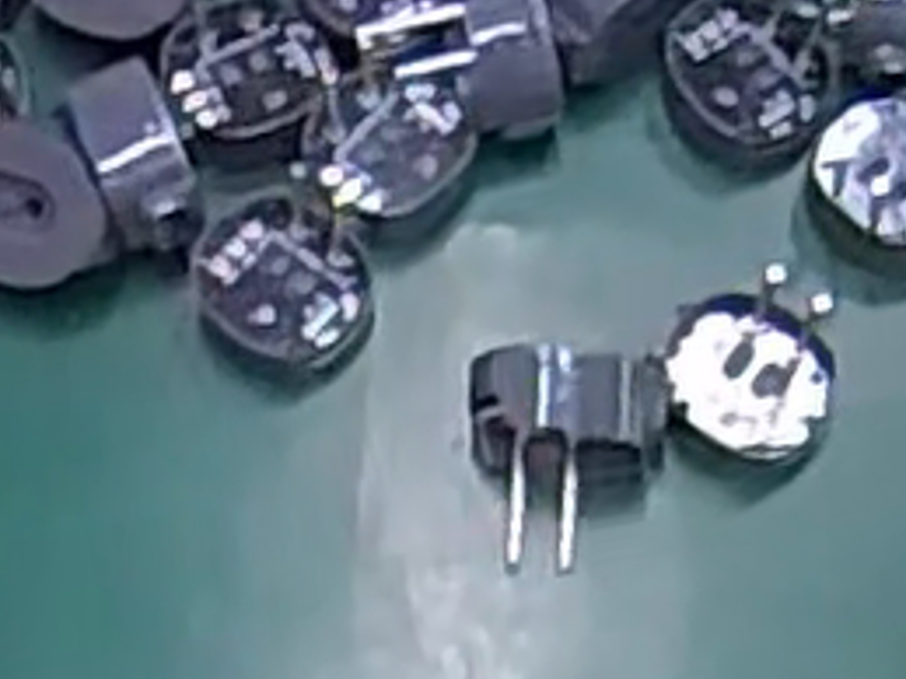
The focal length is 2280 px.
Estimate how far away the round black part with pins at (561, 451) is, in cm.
34.7
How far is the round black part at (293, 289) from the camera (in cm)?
36.3
